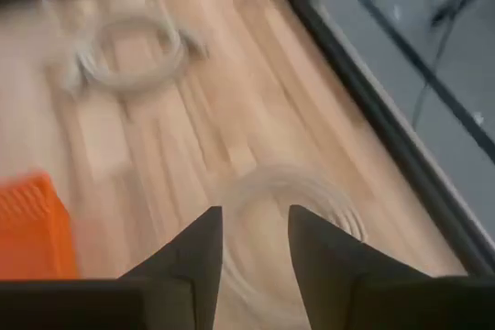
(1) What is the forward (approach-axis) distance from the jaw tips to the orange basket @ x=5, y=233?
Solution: 0.135 m
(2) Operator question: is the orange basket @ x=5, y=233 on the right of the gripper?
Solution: No
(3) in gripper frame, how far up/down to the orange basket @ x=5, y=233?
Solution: 0.096 m down
